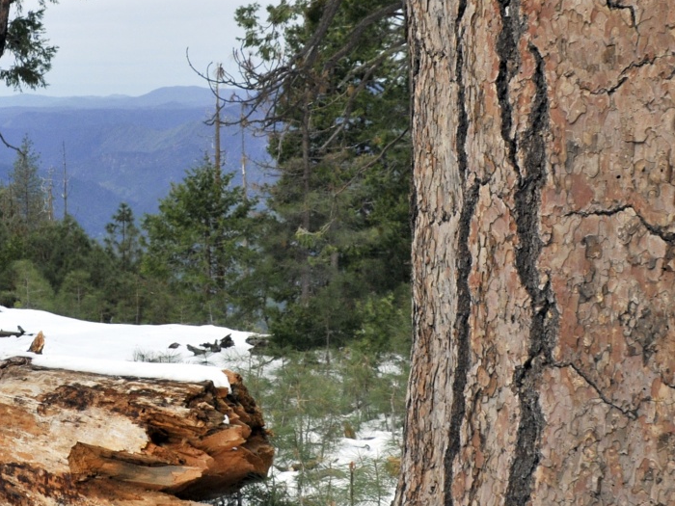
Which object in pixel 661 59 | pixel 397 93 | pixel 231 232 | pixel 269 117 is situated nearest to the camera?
pixel 661 59

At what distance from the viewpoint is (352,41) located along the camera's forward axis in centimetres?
741

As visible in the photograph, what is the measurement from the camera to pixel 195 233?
77.5 feet

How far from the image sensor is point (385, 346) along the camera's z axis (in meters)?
11.1

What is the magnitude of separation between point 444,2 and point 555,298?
1.40 feet

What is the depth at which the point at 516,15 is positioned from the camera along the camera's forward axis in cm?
135

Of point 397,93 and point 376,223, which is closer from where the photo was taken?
point 397,93

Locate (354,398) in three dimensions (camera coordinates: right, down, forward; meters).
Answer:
(0.07, 0.79, 5.80)

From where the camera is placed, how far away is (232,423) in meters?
3.79

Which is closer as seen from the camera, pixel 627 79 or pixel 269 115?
pixel 627 79

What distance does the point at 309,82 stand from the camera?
7.74 m

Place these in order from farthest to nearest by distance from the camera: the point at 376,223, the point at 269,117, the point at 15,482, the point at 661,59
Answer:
the point at 376,223, the point at 269,117, the point at 15,482, the point at 661,59

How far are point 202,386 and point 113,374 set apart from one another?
0.40 meters

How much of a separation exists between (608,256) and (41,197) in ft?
199

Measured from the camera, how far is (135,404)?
12.0 feet

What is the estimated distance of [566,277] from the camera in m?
1.34

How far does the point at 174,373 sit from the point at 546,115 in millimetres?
2950

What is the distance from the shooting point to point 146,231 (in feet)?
96.1

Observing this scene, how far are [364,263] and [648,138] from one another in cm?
1595

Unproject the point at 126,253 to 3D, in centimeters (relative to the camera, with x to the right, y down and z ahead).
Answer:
(-630, 2, 3028)

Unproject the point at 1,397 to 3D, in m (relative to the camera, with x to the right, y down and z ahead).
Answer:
(-1.30, 0.57, 3.88)

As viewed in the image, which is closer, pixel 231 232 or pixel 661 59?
pixel 661 59

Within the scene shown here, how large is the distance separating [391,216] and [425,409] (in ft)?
48.0
